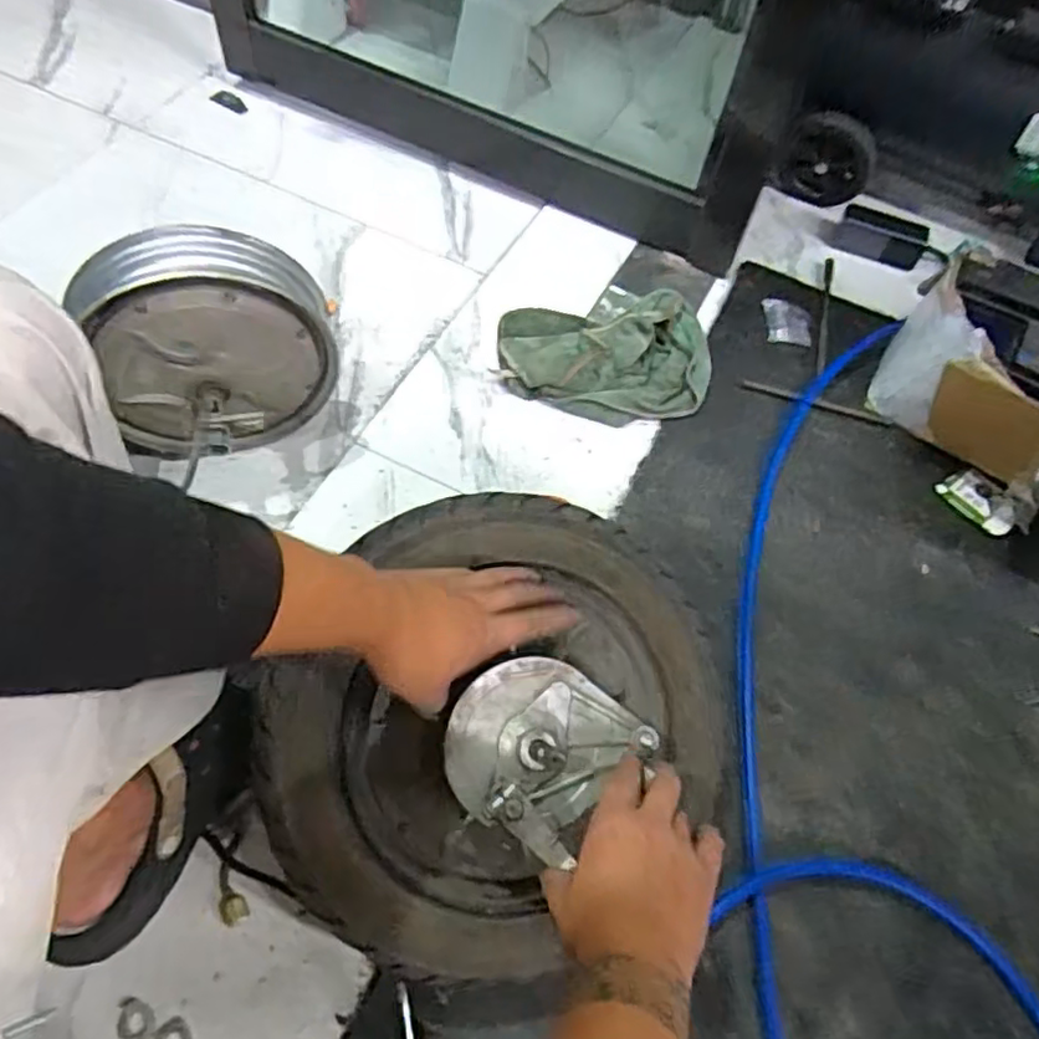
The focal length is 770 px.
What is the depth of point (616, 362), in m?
0.973
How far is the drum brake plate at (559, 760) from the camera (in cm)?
55.7
